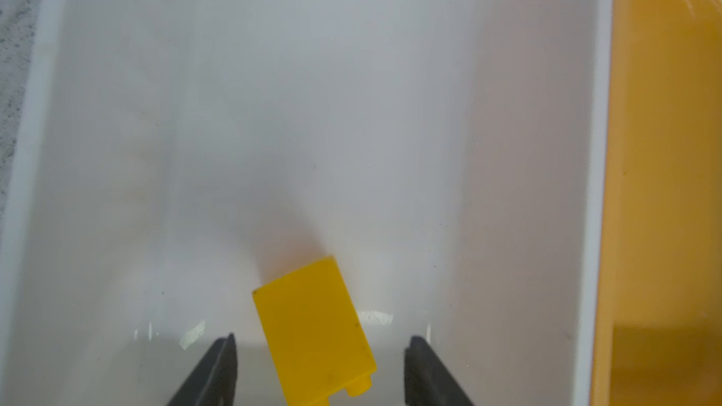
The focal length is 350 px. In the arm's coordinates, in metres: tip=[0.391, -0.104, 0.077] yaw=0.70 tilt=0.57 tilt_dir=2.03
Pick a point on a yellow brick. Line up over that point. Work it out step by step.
Yellow brick: pixel (315, 335)
Spot straight below the gripper: (304, 318)
Gap right in the picture ≈ 0.004 m
Gap up in the picture ≈ -0.006 m
Picture right, in the arm's axes = (cos(yaw), sin(yaw)) = (cos(0.70), sin(0.70)) = (0.765, 0.644)
Picture up, in the arm's axes = (-sin(yaw), cos(yaw)) = (-0.644, 0.765)
Move = gap right × picture right + gap up × picture up = 0.004 × (0.765, 0.644) + (-0.006) × (-0.644, 0.765) = (0.007, -0.002) m
Goal = tip + move = (0.391, -0.104) + (0.007, -0.002) = (0.398, -0.106) m
Distance to move = √(0.007² + (-0.002)²) = 0.007 m
Lined up before moving (within 0.02 m)? 0.007 < 0.02, so yes
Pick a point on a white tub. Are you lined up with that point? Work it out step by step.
White tub: pixel (13, 215)
Spot straight below the gripper: (304, 318)
Gap right in the picture ≈ -0.073 m
Gap up in the picture ≈ 0.036 m
Picture right, in the arm's axes = (cos(yaw), sin(yaw)) = (cos(0.70), sin(0.70)) = (0.765, 0.644)
Picture up, in the arm's axes = (-sin(yaw), cos(yaw)) = (-0.644, 0.765)
Move = gap right × picture right + gap up × picture up = -0.073 × (0.765, 0.644) + 0.036 × (-0.644, 0.765) = (-0.079, -0.019) m
Goal = tip + move = (0.391, -0.104) + (-0.079, -0.019) = (0.312, -0.123) m
Distance to move = √((-0.079)² + (-0.019)²) = 0.081 m
Lined up (within 0.02 m)? 0.081 ≥ 0.02, so no
